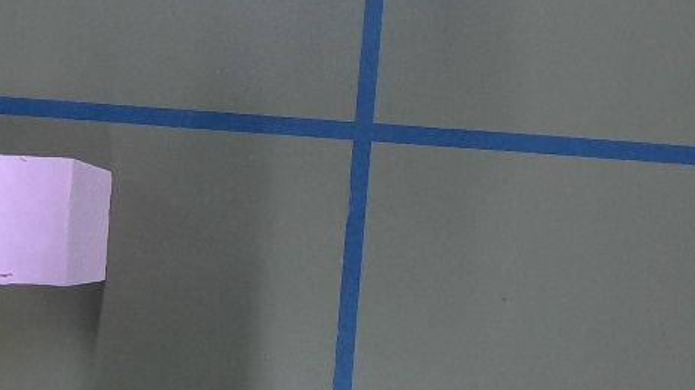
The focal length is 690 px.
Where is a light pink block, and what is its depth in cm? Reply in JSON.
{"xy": [24, 218], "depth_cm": 31.9}
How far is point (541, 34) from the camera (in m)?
0.372
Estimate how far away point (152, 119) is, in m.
0.381
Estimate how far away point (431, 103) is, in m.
0.373
